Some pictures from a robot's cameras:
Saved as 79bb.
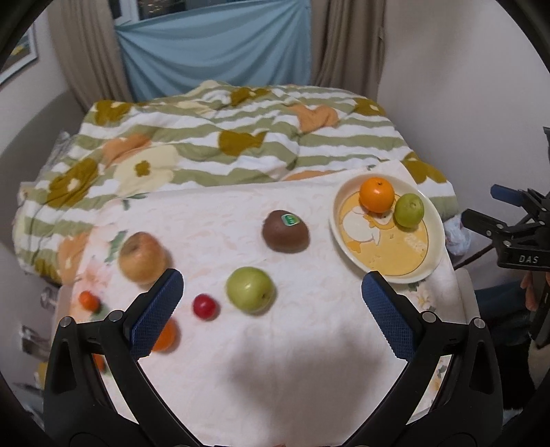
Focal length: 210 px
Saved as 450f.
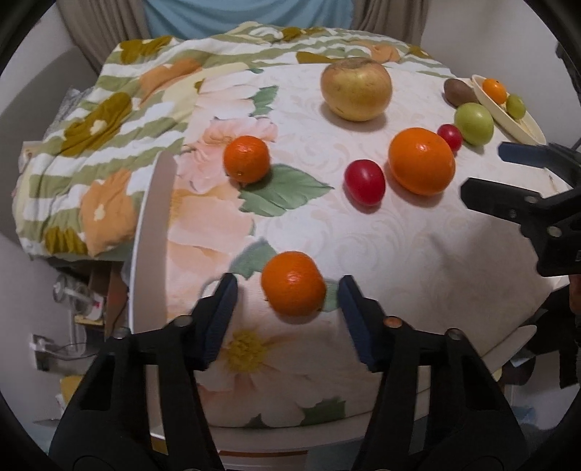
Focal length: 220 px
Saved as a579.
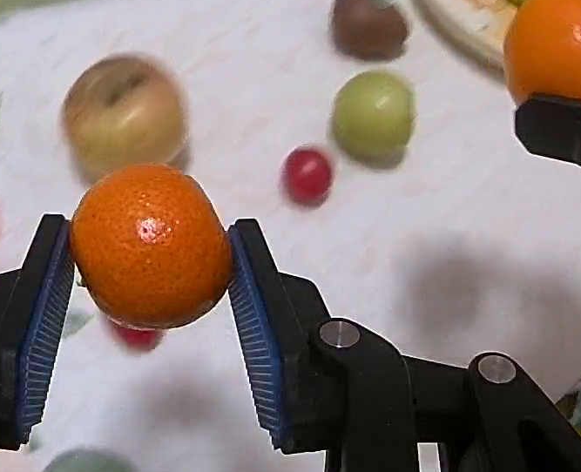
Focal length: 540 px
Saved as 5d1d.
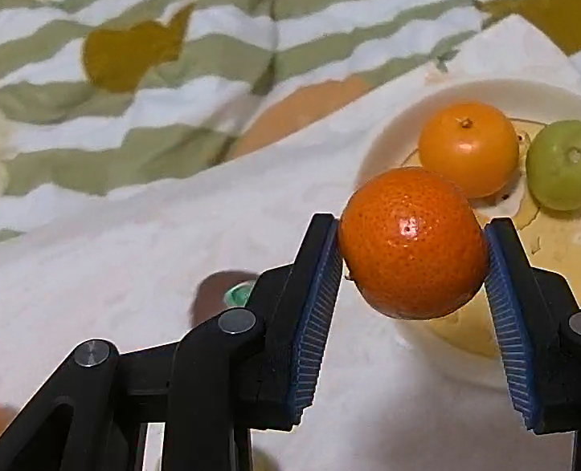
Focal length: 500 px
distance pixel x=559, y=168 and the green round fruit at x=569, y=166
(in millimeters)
6
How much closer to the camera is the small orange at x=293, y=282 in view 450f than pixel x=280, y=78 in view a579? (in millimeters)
261
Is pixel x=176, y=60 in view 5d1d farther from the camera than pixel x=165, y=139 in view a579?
Yes
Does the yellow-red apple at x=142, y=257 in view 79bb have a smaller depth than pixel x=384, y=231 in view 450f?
No
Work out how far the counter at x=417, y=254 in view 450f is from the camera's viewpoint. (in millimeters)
141
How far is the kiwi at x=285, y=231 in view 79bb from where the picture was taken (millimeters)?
267
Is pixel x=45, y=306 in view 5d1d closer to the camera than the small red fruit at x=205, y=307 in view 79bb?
No
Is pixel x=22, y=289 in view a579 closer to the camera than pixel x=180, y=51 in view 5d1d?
Yes
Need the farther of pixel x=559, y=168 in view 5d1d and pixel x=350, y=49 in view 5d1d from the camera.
pixel x=350, y=49 in view 5d1d
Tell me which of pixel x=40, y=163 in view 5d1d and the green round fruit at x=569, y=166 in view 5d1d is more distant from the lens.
pixel x=40, y=163 in view 5d1d
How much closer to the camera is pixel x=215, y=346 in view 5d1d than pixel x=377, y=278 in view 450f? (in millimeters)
57
